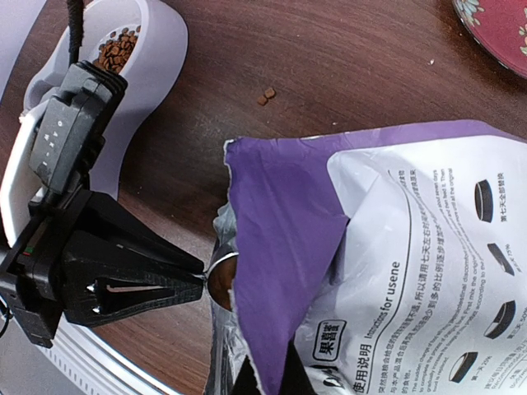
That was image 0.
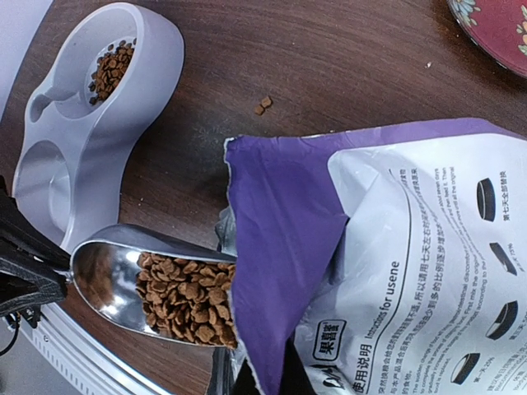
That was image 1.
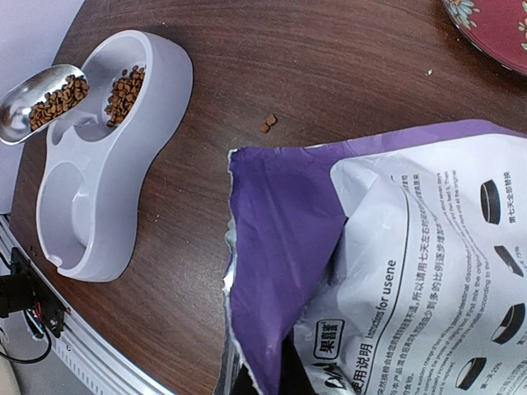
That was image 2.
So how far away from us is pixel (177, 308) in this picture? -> 26.1cm
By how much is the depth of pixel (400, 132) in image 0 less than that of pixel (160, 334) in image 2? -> 15.7cm
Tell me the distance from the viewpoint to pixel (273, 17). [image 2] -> 24.7cm
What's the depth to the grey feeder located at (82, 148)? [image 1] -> 20.8cm
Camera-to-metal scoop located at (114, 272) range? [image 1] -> 12.5cm
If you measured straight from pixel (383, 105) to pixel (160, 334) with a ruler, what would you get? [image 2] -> 32.0cm
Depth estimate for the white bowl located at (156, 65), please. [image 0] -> 21.6cm
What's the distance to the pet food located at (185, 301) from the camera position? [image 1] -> 12.0cm
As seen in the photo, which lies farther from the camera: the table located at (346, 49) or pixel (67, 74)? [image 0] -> the table located at (346, 49)
